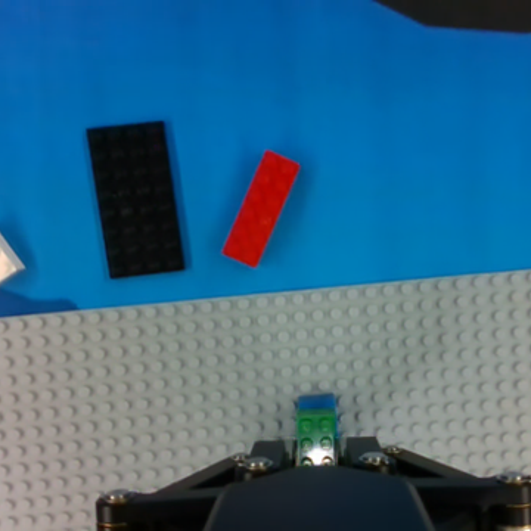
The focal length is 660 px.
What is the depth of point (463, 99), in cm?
28.5
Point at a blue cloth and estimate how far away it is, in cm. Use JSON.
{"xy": [437, 133], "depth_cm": 28.6}
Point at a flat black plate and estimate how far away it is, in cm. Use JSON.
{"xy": [134, 199], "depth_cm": 28.1}
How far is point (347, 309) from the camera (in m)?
0.29
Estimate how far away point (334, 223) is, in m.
0.29
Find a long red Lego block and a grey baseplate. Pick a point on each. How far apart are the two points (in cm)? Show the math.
Long red Lego block: at (261, 210), depth ~ 27.7 cm
Grey baseplate: at (111, 398), depth ~ 29.1 cm
Difference in the image plane ~ 10.5 cm
Depth difference = 29.1 - 27.7 = 1.4 cm
Total distance = sqrt(difference in the image plane**2 + depth difference**2) = sqrt(10.5**2 + 1.4**2) = 10.6 cm
